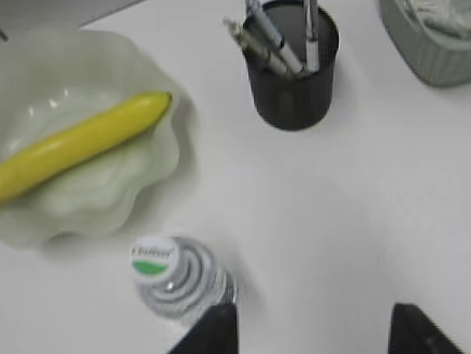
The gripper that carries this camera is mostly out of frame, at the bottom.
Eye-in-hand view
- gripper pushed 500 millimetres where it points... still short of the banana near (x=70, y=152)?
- no
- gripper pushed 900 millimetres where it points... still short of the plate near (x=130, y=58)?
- no
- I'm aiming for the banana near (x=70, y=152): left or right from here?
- left
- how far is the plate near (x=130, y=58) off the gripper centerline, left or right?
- left 16.4 centimetres
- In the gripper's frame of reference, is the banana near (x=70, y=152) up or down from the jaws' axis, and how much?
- down 6.0 centimetres
